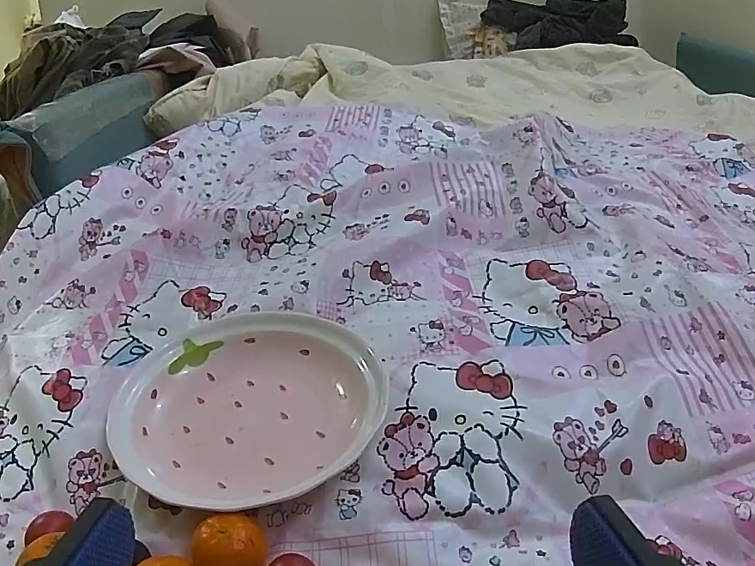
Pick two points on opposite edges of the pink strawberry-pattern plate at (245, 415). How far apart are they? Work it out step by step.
Actual span ~ 19.8 cm
Edge pixels: (108, 444), (387, 378)
Span in the image = sqrt((387 - 108)**2 + (444 - 378)**2) = 287 px
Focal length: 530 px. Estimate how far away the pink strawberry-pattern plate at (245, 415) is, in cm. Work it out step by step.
Distance from the camera = focal length * actual span / span in the image = 530 * 19.8 / 287 = 36.6 cm
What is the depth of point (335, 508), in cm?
30.1
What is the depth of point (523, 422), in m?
0.328
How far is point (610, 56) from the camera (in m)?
1.087
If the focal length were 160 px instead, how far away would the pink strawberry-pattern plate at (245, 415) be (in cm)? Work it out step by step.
Distance from the camera = focal length * actual span / span in the image = 160 * 19.8 / 287 = 11.0 cm
